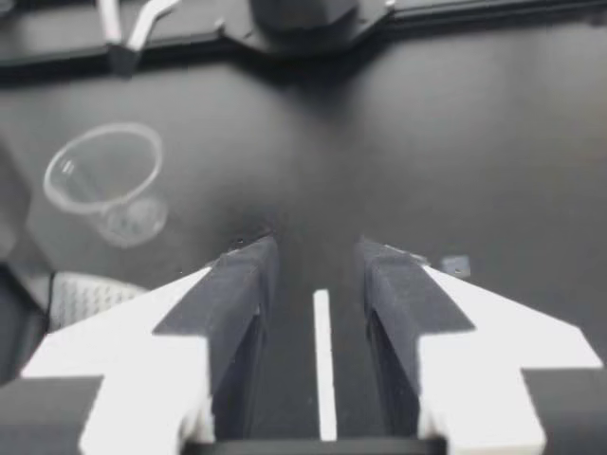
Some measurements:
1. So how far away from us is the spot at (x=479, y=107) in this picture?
21.9 inches
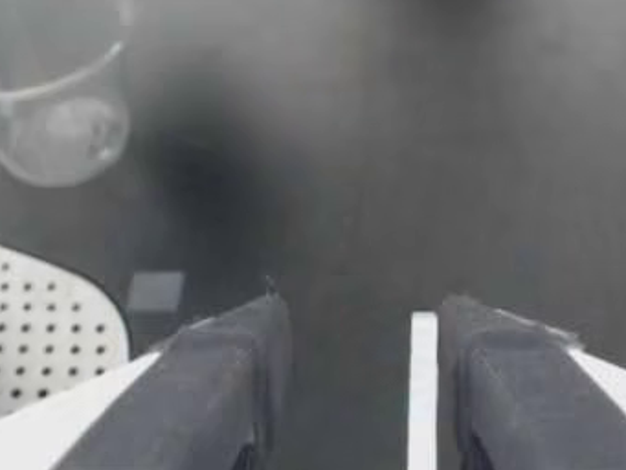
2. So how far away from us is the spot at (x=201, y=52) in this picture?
21.0 inches
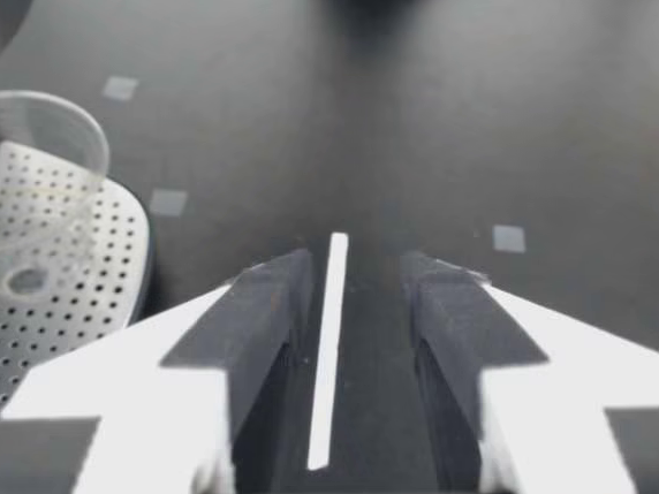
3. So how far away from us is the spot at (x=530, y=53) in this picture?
21.3 inches
